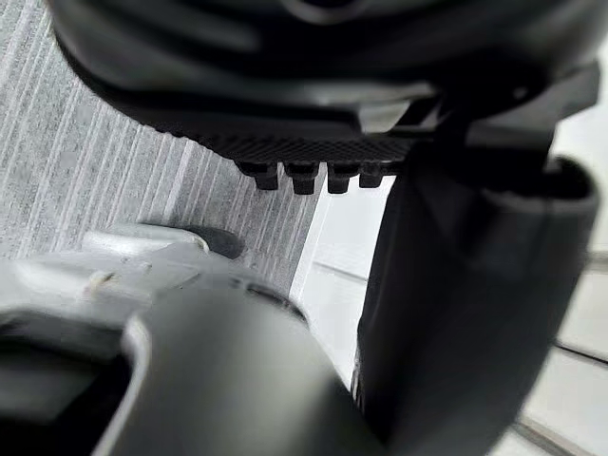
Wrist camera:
The estimated depth of pixel x=123, y=89 from the camera is 5.2 cm.
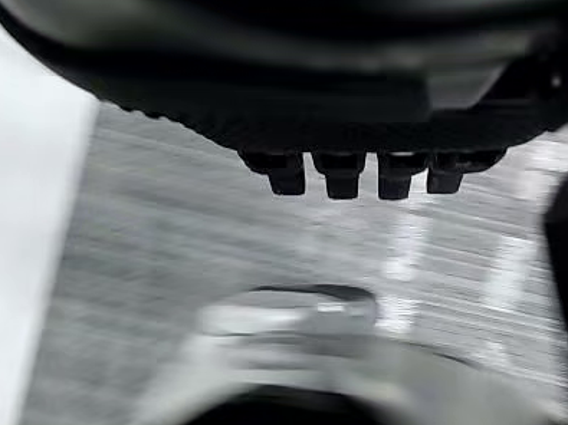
The estimated depth of pixel x=508, y=194 from the camera is 58.9 cm.
